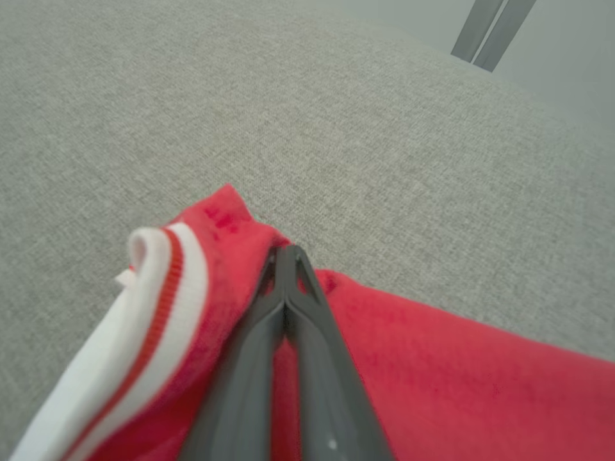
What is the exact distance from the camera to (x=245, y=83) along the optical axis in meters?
0.17

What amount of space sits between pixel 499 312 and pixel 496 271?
1.7 cm

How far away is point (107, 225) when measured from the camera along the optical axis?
0.11 m

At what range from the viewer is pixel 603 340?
0.378ft

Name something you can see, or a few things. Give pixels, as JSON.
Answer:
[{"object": "white band", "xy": [164, 301]}, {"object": "garment", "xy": [439, 358]}]

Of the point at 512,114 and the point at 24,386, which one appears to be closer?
the point at 24,386

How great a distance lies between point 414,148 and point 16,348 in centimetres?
17.5

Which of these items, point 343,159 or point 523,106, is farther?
point 523,106

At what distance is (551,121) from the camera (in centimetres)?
20.0

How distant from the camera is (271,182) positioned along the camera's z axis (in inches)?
5.22

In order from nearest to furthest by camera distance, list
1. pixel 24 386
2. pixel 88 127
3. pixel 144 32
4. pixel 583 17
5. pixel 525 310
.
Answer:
pixel 24 386 < pixel 525 310 < pixel 88 127 < pixel 144 32 < pixel 583 17

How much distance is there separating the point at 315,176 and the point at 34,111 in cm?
14.2

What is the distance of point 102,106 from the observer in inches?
5.78

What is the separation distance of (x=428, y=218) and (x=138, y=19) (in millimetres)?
231

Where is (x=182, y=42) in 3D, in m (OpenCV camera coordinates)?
(-0.079, -0.120, 0.193)

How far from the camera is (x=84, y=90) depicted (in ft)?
0.50

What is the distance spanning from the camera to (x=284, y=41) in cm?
21.2

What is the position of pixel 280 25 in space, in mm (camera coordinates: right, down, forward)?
(-20, -150, 227)
